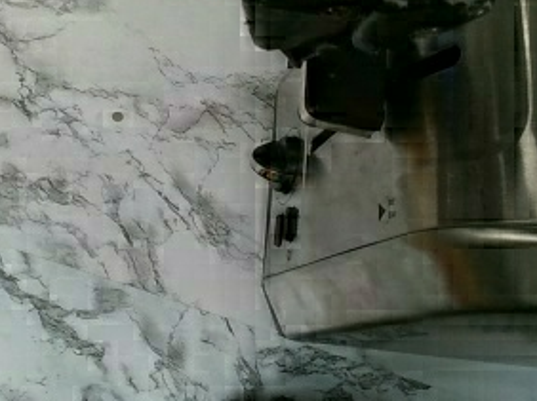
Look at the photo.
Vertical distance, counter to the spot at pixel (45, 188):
0.0 centimeters
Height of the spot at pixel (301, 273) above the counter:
7.5 centimeters
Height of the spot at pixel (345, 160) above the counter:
11.7 centimeters
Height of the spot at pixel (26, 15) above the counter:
0.0 centimeters
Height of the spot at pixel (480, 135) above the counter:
17.2 centimeters
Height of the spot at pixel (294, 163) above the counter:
6.7 centimeters
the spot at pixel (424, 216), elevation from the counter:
15.8 centimeters
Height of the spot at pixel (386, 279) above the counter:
13.6 centimeters
